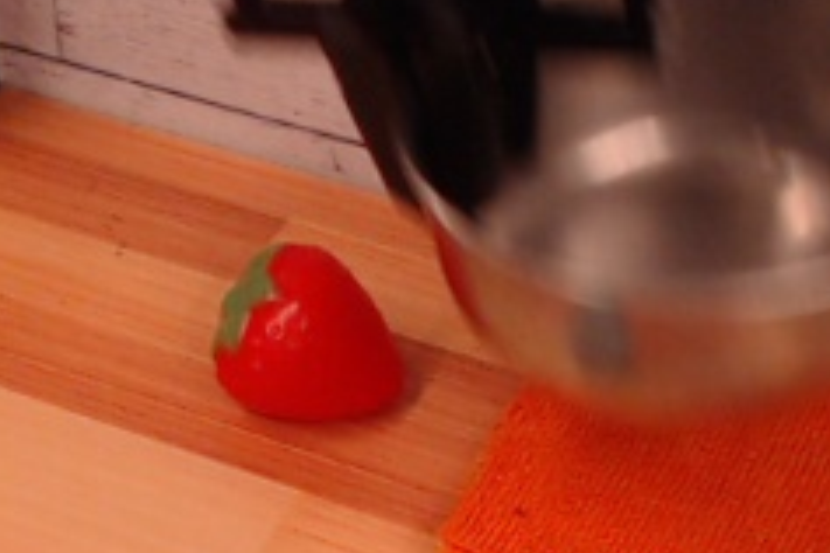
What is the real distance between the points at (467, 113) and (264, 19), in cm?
5.5
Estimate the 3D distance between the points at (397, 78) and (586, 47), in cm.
4.5
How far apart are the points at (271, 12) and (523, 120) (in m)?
0.060
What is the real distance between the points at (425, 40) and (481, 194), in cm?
3.5
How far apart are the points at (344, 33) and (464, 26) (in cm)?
2.7
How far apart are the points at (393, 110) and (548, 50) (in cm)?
3.8
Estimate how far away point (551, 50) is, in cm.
43.5
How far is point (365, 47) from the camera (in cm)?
44.5
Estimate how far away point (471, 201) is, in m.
0.465
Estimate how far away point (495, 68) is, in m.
0.437
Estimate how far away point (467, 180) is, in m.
0.460
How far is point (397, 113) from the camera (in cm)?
45.8
